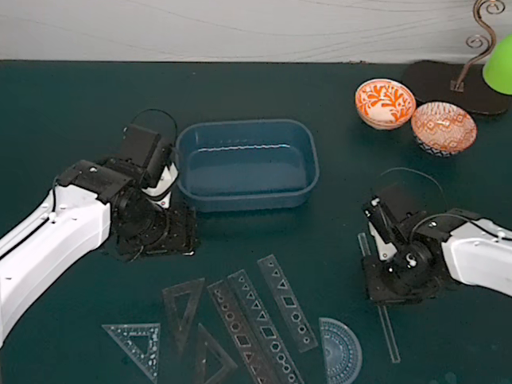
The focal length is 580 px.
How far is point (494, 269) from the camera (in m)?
0.596
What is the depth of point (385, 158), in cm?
111.6
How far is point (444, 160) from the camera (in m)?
1.076
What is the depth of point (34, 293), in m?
0.518
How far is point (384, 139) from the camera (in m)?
1.124
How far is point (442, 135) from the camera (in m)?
1.110
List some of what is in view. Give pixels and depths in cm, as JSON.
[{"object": "stencil ruler right narrow", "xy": [297, 325], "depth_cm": 88.5}, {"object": "clear protractor", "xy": [342, 356], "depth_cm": 85.9}, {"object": "clear triangle ruler", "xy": [141, 339], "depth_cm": 87.2}, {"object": "brown metal cup stand", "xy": [465, 87], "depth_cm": 117.1}, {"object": "green plastic goblet", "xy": [511, 65], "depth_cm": 91.9}, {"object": "orange patterned bowl", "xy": [386, 104], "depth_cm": 114.9}]
